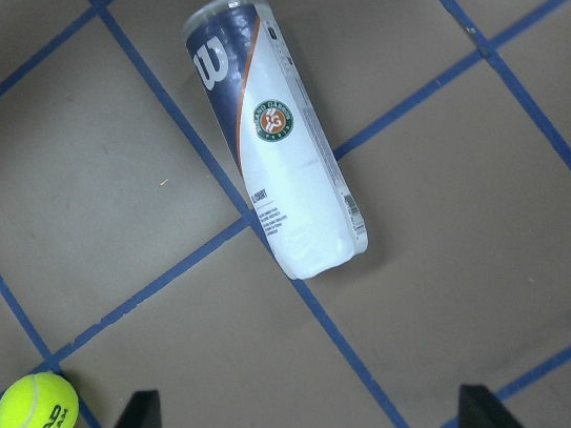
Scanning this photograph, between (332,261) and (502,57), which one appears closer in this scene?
(332,261)

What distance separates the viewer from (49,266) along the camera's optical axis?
0.449 m

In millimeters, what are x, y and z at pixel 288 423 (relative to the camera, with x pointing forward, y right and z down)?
(425, 3, 183)

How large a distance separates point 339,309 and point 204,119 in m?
0.203

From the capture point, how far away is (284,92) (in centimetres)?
35.3

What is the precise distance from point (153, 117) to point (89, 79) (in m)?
0.070

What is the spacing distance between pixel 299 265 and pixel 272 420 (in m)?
0.161

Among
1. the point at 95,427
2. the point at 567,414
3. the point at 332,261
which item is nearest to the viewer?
the point at 332,261

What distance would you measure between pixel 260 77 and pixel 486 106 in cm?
18.9

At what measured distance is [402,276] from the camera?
41.2 centimetres

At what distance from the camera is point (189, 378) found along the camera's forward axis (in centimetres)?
43.4

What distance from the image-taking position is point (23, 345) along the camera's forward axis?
17.82 inches

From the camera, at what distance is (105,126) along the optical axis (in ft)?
1.446

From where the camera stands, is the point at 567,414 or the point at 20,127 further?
the point at 20,127

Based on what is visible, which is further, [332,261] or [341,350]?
[341,350]

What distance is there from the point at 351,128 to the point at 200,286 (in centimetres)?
19.1

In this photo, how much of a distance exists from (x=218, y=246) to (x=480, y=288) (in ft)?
0.731

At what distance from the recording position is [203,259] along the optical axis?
0.432 m

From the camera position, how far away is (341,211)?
353mm

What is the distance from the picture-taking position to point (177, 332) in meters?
0.435

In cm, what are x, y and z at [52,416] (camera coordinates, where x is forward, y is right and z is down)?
(39.7, -19.5, 16.9)

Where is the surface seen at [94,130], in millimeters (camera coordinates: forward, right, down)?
(442, -175, -76)

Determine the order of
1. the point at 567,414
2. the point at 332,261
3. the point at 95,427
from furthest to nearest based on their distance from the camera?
the point at 95,427 → the point at 567,414 → the point at 332,261
